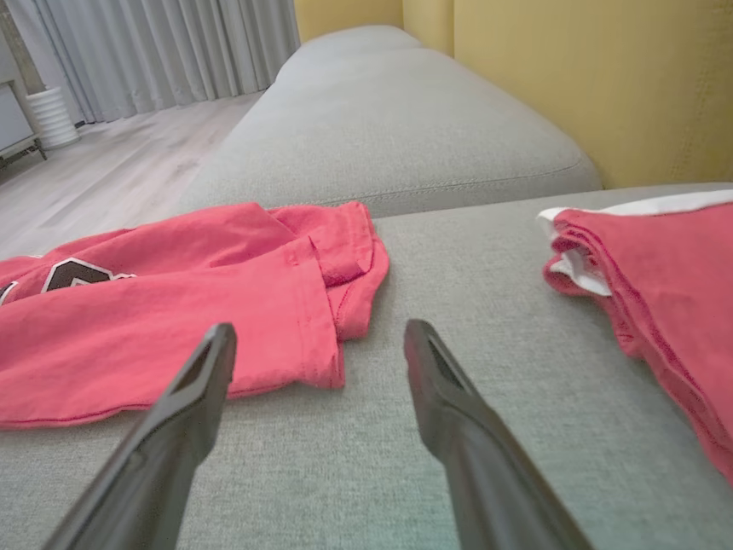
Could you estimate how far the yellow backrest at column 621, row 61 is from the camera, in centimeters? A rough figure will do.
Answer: The yellow backrest at column 621, row 61 lies at roughly 51 cm from the camera.
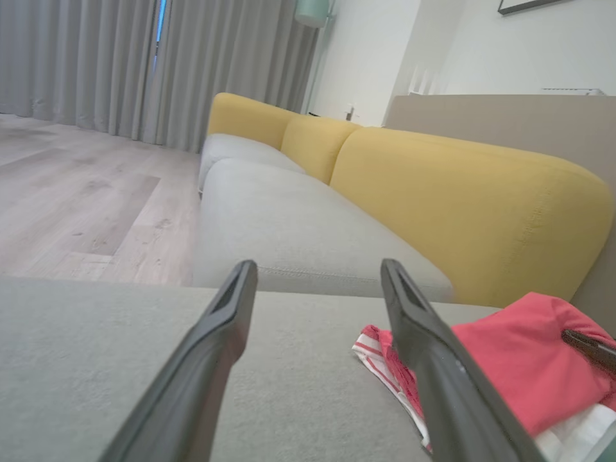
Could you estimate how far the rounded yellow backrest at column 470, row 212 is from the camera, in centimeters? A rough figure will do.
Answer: The rounded yellow backrest at column 470, row 212 lies at roughly 78 cm from the camera.
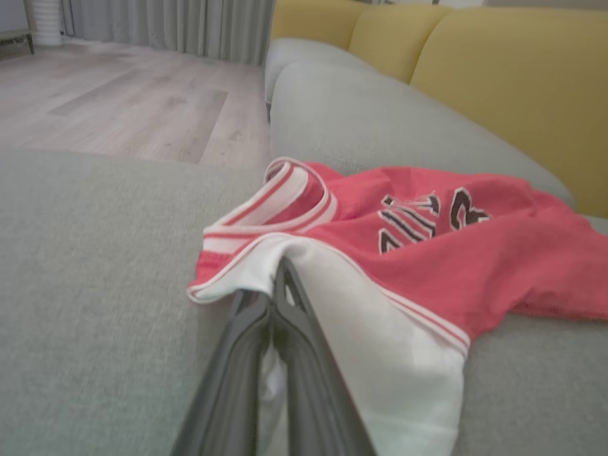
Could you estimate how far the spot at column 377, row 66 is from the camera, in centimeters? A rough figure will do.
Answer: The spot at column 377, row 66 lies at roughly 183 cm from the camera.
